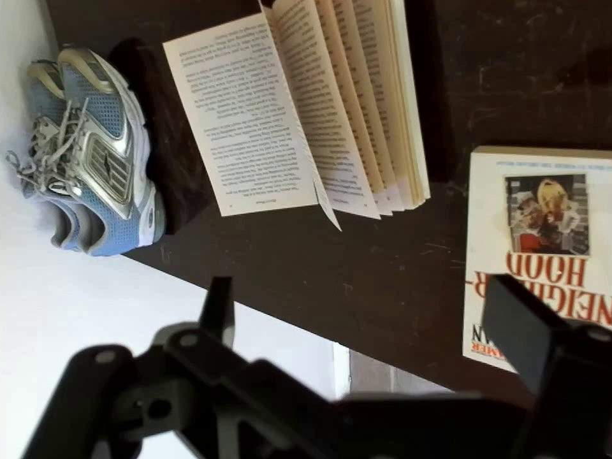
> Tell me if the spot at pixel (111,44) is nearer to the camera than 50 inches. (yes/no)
Yes
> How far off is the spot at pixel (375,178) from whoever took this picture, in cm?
34.9
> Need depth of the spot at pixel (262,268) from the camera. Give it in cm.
56.7
